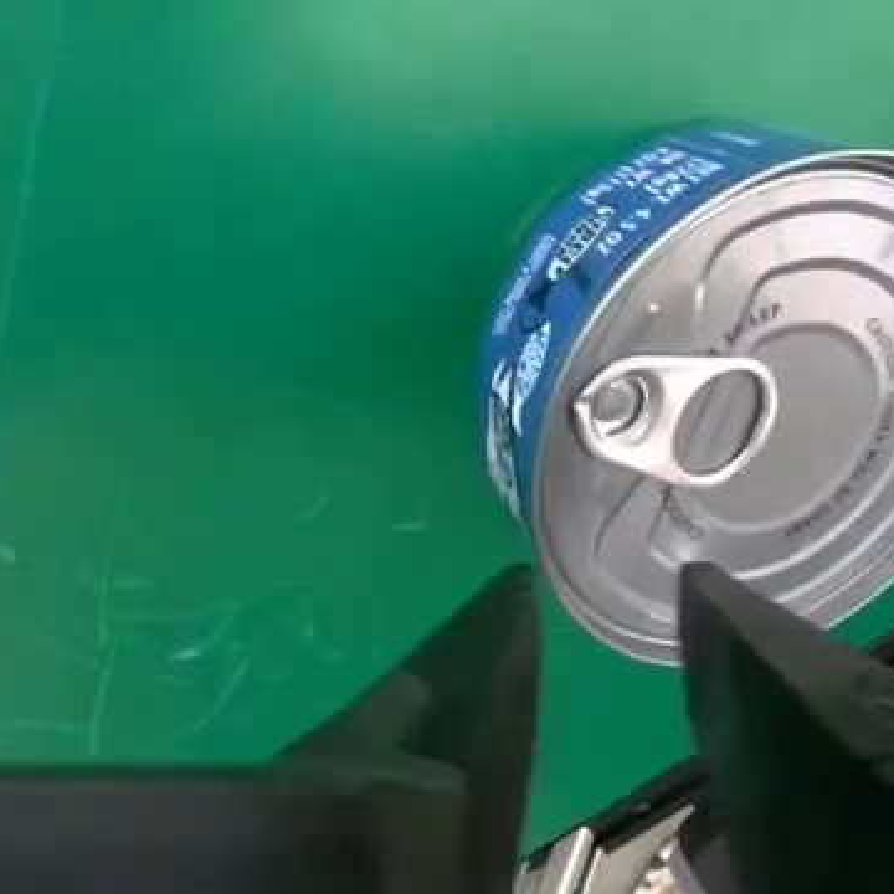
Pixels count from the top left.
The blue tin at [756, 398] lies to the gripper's right.
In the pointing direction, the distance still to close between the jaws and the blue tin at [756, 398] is 0.013 m.
